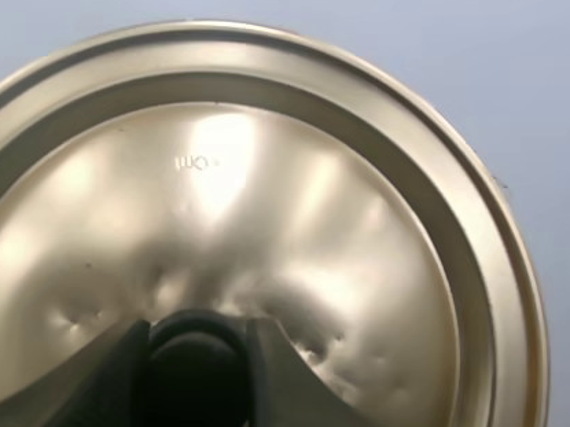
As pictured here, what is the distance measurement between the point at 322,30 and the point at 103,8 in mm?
161

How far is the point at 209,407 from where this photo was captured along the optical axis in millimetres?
114

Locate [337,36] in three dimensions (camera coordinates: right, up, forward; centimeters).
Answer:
(3.9, 13.3, 40.3)

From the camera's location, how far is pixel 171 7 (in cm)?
38.4

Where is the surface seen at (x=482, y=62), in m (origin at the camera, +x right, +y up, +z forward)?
(0.153, 0.117, 0.421)

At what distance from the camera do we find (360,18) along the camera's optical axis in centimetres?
40.4

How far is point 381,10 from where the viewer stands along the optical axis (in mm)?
405

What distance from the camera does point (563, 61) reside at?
430mm

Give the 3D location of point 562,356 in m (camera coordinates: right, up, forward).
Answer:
(0.240, -0.124, 0.475)

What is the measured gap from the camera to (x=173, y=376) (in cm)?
11.4

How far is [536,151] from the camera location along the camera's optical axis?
438 mm

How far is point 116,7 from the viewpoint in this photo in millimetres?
380

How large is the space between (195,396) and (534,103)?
40.5 cm

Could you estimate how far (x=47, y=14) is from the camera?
37.6 cm
